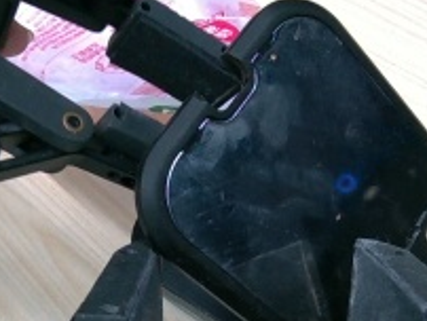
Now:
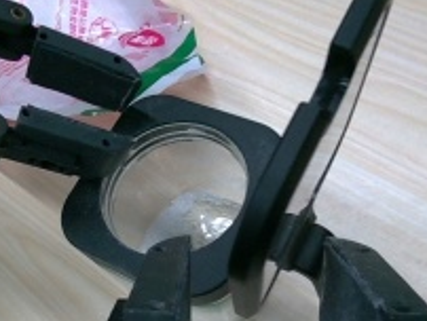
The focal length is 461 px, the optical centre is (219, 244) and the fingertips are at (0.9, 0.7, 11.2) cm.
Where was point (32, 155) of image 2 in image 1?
[113, 168]
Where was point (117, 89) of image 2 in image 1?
[214, 86]
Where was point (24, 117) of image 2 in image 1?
[116, 118]
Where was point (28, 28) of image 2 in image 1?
out of view
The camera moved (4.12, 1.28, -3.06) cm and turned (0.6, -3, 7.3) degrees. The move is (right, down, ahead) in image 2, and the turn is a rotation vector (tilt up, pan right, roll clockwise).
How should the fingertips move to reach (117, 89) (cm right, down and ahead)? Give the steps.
Match in image 1: (214, 86)
Lens distortion: small
Corrected for the turn = (214, 86) rotated by (-0.6, 3, -7.3) degrees = (218, 92)
Disparity in x = 218 - 117 = 101 px
Pixels from centre = 218 - 219 = -1 px
Depth = (focal length * move right - pixels from centre * move ahead) / disparity = (461 * 4.12 - (-1) * (-3.06)) / 101 = (1899.32 - 3.06) / 101 = 1896.26 / 101 = 18.8 cm
Right of the camera = (x - centre x) * depth / focal length = (117 - 219) * 18.8 / 461 = -4.2 cm
Down from the camera = (y - centre y) * depth / focal length = (89 - 244) * 18.8 / 461 = -6.3 cm
From the fingertips = (right, down, depth) - fingertips = (-4.2, -6.3, 18.8) - (0.9, 0.7, 11.2) = (-5.1, -7.0, 7.6) cm
Between the fingers? no
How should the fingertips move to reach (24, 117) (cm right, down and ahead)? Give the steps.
Match in image 1: (116, 118)
Lens distortion: small
Corrected for the turn = (116, 118) rotated by (-0.6, 3, -7.3) degrees = (127, 137)
Disparity in x = 127 - 24 = 103 px
Pixels from centre = 127 - 219 = -92 px
Depth = (focal length * move right - pixels from centre * move ahead) / disparity = (461 * 4.12 - (-92) * (-3.06)) / 103 = (1899.32 - 281.52) / 103 = 1617.8 / 103 = 15.7 cm
Right of the camera = (x - centre x) * depth / focal length = (24 - 219) * 15.7 / 461 = -6.6 cm
Down from the camera = (y - centre y) * depth / focal length = (117 - 244) * 15.7 / 461 = -4.3 cm
From the fingertips = (right, down, depth) - fingertips = (-6.6, -4.3, 15.7) - (0.9, 0.7, 11.2) = (-7.5, -5.0, 4.5) cm
Between the fingers? no
